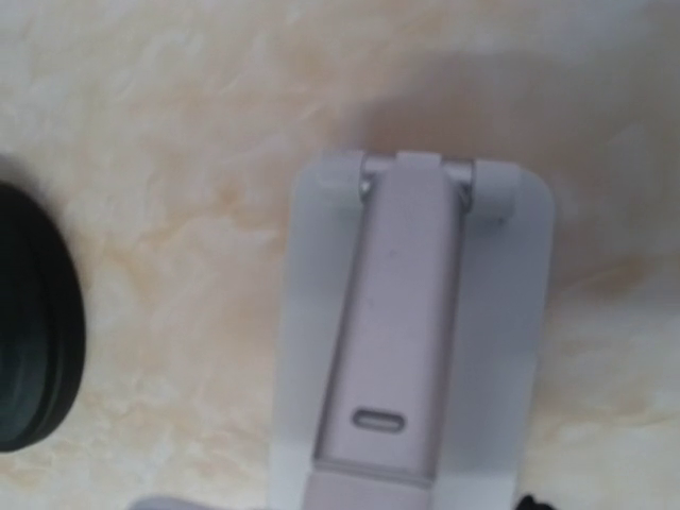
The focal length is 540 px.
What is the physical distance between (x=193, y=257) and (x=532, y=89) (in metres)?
0.11

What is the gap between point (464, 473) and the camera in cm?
13.4

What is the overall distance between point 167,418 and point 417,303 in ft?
0.39

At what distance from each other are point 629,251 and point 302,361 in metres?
0.09

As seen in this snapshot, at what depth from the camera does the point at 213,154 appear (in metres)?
0.17

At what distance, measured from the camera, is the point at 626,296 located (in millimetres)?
133

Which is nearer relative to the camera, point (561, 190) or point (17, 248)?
point (561, 190)

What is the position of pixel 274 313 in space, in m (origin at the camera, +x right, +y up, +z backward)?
(-0.018, -0.018, -0.164)

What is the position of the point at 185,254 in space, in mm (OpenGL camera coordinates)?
(-48, 0, -172)

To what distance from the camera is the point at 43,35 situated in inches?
7.45

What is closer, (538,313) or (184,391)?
(538,313)

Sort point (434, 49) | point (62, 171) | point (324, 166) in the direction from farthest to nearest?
1. point (62, 171)
2. point (434, 49)
3. point (324, 166)

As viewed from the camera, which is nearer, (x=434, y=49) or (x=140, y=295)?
(x=434, y=49)

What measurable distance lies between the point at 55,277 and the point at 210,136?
0.250 feet

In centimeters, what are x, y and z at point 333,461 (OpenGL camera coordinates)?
(0.0, -3.2, -8.1)

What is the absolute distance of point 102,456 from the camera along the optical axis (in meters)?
0.19

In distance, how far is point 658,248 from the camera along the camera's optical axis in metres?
0.13

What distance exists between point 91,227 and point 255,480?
10.5 cm

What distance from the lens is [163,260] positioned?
0.575 ft

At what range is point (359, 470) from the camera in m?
0.08

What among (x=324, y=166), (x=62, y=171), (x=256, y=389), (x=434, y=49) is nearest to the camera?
(x=324, y=166)

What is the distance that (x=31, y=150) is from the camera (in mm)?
192

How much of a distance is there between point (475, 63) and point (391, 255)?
0.240ft
